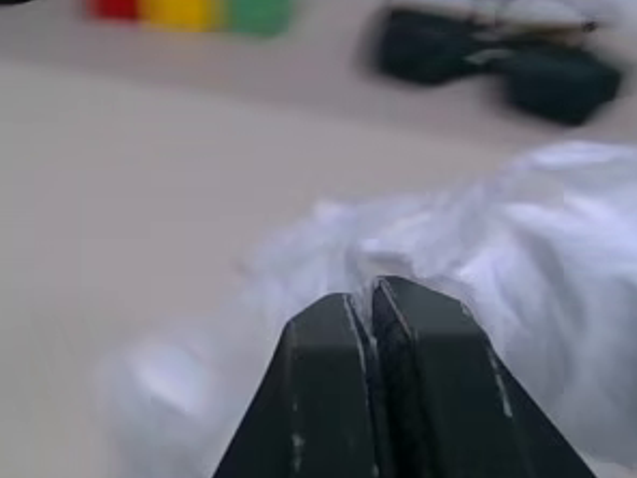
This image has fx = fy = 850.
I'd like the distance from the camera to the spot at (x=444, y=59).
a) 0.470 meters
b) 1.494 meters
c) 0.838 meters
a)
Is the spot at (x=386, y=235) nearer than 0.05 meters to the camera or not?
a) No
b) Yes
a)
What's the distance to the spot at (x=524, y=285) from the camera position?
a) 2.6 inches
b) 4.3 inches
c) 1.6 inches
b)
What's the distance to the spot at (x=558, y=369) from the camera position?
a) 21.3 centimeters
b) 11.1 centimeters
b)
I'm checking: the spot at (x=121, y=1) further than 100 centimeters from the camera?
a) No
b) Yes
a)
